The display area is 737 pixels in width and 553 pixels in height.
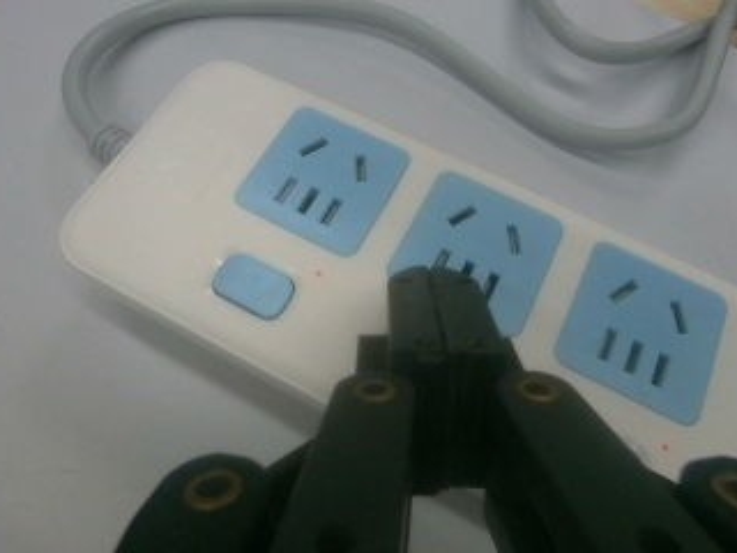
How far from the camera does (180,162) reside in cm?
12.9

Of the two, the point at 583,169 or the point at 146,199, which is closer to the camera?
the point at 146,199

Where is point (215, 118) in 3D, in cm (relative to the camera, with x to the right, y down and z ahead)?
(-4.1, -4.2, 13.5)

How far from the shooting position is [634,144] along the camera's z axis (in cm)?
15.8

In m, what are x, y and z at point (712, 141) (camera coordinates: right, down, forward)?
(0.121, -0.047, 0.171)

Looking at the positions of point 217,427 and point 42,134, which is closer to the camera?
point 217,427

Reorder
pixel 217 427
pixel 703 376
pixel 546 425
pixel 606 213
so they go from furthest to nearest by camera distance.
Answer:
pixel 606 213 → pixel 217 427 → pixel 703 376 → pixel 546 425

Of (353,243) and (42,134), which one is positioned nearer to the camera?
(353,243)

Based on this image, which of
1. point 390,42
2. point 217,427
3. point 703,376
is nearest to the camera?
point 703,376

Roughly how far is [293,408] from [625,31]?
18.4cm

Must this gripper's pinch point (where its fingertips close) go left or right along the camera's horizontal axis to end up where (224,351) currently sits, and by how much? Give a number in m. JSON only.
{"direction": "left", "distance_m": 0.044}

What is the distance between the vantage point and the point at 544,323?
0.11m

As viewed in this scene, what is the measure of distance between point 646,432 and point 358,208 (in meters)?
0.08

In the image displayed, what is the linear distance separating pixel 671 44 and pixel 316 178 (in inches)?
5.57

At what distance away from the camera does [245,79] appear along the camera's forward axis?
0.459 ft

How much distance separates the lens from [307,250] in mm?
120

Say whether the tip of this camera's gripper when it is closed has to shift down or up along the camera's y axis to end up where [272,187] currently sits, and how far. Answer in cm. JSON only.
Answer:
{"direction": "up", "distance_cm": 2.9}

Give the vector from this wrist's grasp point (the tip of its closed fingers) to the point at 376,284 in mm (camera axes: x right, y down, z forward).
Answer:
(-10, -5, 5)

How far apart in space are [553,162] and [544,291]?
0.223ft

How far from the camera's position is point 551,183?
0.534 feet

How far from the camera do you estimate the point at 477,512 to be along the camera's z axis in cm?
12.0

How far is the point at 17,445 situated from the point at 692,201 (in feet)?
0.69

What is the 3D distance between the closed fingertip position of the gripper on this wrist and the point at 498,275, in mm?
21

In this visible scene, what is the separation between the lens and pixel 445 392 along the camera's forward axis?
76 mm

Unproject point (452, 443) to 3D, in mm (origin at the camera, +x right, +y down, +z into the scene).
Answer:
(13, 26, 77)

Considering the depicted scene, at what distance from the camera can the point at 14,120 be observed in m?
0.17

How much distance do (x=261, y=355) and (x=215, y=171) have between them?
5.0 centimetres
